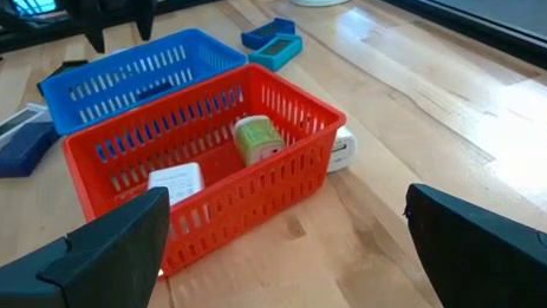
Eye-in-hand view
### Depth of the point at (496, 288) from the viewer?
Approx. 76 millimeters

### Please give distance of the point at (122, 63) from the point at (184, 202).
Approx. 224 millimeters

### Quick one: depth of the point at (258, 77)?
Approx. 303 millimeters

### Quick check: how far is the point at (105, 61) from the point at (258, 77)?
Approx. 158 millimeters

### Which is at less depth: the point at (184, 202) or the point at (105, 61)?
The point at (184, 202)

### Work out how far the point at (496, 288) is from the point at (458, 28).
Approx. 440 millimeters

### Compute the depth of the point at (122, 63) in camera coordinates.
Approx. 364 millimeters

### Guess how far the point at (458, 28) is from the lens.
Approx. 444 millimeters

